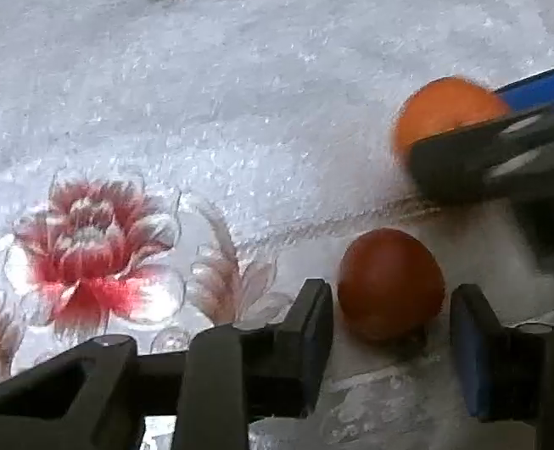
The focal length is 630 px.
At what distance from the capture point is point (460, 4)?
205mm

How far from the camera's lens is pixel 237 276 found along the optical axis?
17.4 centimetres

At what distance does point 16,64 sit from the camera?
0.209 metres

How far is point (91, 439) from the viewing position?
0.072 m

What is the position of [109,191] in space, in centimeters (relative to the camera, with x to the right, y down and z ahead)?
(-5.1, -0.9, 18.8)

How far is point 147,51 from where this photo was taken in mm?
207

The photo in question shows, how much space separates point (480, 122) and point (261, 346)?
0.066 meters

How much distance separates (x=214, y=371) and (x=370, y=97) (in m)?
0.123

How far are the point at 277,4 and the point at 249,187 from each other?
0.071 metres

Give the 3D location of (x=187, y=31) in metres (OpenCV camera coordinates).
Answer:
(-0.032, -0.065, 0.209)

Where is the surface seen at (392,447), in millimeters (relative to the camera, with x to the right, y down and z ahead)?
(27, 58, 152)

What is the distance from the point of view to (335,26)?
0.205 m

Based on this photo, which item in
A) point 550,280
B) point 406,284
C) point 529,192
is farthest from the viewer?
point 550,280

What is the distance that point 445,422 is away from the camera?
0.153m

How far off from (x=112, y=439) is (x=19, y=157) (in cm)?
13.9

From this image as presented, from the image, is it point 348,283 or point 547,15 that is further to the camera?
point 547,15

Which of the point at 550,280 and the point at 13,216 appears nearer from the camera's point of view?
the point at 550,280

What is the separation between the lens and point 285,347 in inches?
4.43

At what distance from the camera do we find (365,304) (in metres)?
0.147

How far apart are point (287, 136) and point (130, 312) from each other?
0.070 meters

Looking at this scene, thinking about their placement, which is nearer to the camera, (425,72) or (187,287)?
(187,287)

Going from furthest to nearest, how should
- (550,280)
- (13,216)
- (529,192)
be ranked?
(13,216) → (550,280) → (529,192)
